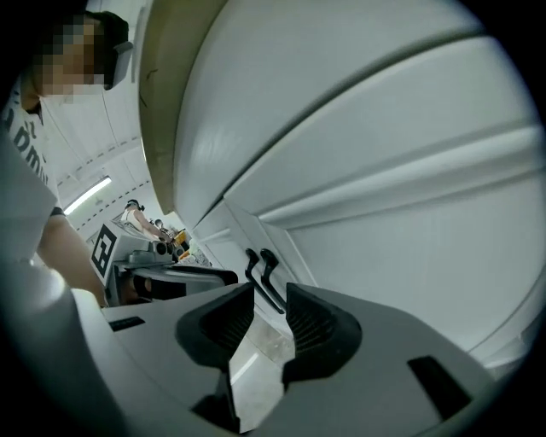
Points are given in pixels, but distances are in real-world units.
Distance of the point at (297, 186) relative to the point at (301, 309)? About 8.5 centimetres, straight-line.
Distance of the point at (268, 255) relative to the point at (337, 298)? About 6.9 centimetres, straight-line.
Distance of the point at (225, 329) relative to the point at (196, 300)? About 2.7 centimetres, straight-line.
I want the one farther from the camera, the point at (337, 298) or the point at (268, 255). That's the point at (268, 255).
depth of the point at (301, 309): Estimated at 8.2 centimetres.
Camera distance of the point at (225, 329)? 6.7 centimetres from the camera.
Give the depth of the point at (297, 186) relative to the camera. The camera is 5.9 centimetres from the point at (297, 186).
